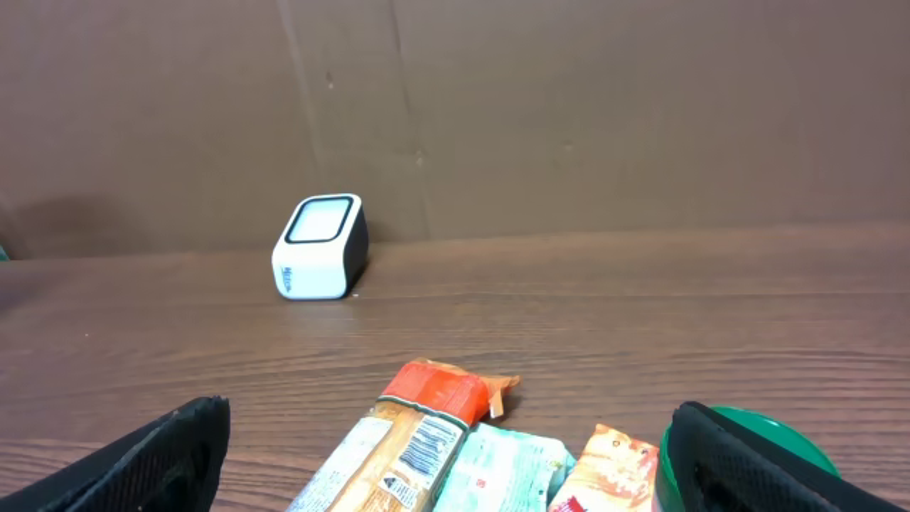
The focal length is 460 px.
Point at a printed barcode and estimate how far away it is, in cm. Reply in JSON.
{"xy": [437, 434], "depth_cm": 29.0}
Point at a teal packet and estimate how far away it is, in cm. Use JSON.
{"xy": [509, 470], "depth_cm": 26.9}
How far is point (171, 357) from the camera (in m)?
0.47
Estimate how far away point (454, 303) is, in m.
0.50
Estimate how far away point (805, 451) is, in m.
0.19
